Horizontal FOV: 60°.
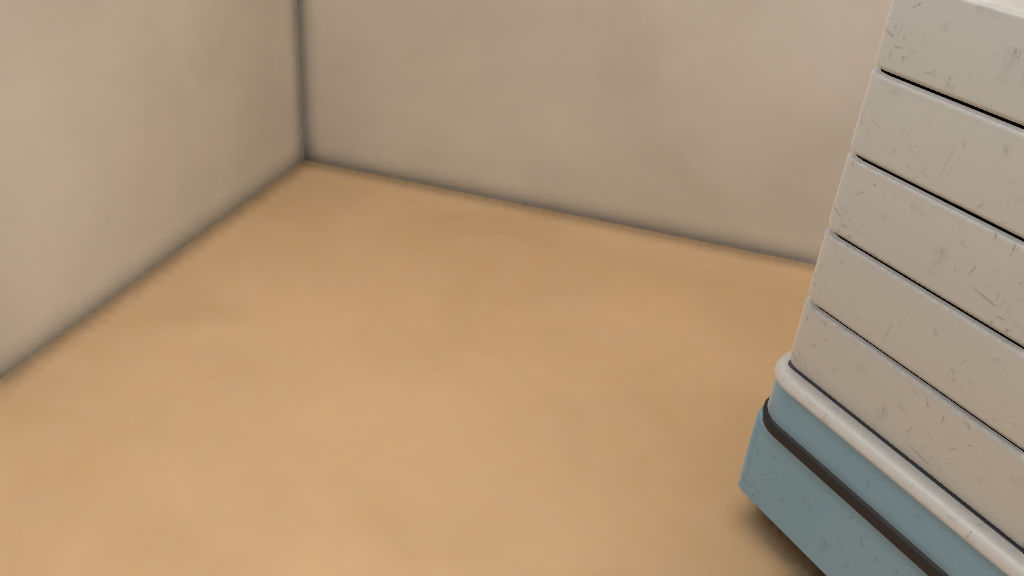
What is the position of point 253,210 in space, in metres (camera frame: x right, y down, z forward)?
(-0.473, -0.142, 1.636)

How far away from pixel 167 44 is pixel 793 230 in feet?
3.57

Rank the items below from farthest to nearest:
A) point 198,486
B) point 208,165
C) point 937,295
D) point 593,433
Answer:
point 208,165
point 593,433
point 198,486
point 937,295

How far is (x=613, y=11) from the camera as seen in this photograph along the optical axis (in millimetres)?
1516

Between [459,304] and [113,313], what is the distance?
514 millimetres

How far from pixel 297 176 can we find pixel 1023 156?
137.2 centimetres

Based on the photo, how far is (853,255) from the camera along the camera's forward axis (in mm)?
842

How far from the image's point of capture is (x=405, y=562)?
96.2 cm

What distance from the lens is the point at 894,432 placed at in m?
0.84

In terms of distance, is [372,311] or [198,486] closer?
[198,486]

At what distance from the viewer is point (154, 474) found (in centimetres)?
104.5

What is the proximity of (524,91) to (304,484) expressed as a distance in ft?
2.85

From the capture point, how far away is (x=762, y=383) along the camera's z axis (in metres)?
1.29

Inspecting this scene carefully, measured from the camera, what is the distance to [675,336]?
138.3 centimetres

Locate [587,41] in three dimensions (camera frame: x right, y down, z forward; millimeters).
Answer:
(131, -428, 1554)

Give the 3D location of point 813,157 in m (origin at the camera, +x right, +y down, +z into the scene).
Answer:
(0.517, -0.224, 1.532)

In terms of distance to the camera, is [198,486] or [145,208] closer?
[198,486]

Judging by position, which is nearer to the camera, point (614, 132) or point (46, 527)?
point (46, 527)

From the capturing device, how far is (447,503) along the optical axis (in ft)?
3.42

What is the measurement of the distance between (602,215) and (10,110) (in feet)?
3.27

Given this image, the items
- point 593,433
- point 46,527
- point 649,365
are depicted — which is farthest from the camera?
point 649,365

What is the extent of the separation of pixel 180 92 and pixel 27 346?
17.87 inches

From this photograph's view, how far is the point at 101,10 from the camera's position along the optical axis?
1.20 m
